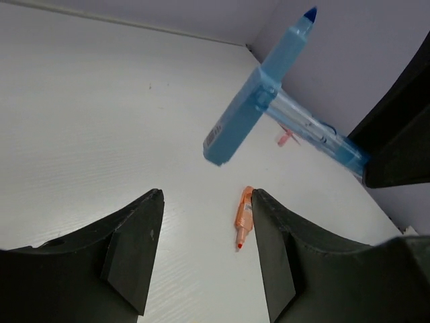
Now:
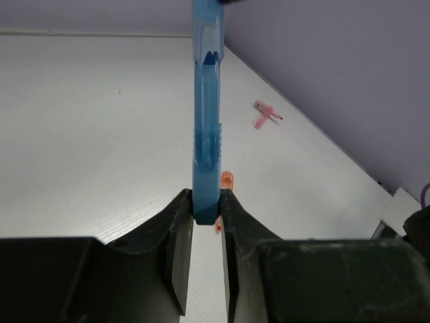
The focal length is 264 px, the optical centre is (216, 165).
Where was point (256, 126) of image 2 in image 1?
[280, 143]
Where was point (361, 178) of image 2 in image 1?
[375, 212]
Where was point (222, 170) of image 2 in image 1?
[245, 184]
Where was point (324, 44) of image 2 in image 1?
[356, 72]
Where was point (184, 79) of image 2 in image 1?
[213, 84]
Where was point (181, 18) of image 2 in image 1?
[216, 22]
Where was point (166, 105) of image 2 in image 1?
[195, 108]
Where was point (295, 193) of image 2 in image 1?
[313, 218]
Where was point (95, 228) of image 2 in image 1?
hidden
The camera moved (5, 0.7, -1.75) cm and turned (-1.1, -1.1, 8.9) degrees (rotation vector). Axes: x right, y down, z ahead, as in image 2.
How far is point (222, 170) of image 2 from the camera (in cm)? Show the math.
In image 1: (245, 184)
Lens distortion: small
Corrected for the turn = (245, 184) rotated by (1.1, 1.1, -8.9) degrees = (252, 174)
Shift in x = 252 - 222 = 30 px
Pixels from centre = 252 - 216 = 36 px
Depth = (focal length * move right - pixels from centre * move ahead) / shift = (264 * 5 - 36 * (-1.75)) / 30 = (1320 - (-63)) / 30 = 1383 / 30 = 46.1 cm
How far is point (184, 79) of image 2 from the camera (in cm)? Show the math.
In image 1: (213, 84)
Lens distortion: small
Corrected for the turn = (213, 84) rotated by (1.1, 1.1, -8.9) degrees = (205, 80)
Shift in x = 205 - 184 = 21 px
Pixels from centre = 205 - 216 = -11 px
Depth = (focal length * move right - pixels from centre * move ahead) / shift = (264 * 5 - (-11) * (-1.75)) / 21 = (1320 - 19.25) / 21 = 1300.75 / 21 = 61.9 cm
